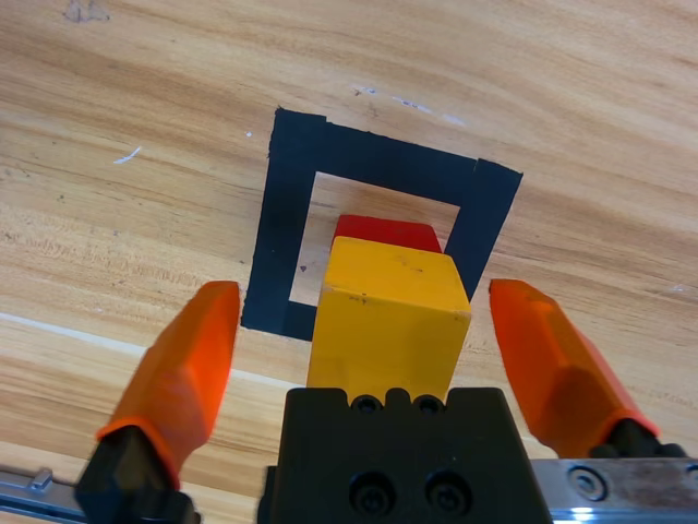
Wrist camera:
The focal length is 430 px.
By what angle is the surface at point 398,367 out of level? Roughly 3 deg.
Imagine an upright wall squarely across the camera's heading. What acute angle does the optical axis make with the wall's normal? Roughly 67 deg.
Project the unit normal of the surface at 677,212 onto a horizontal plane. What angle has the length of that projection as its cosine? Roughly 90 deg.
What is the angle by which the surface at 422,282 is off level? Roughly 86 deg.
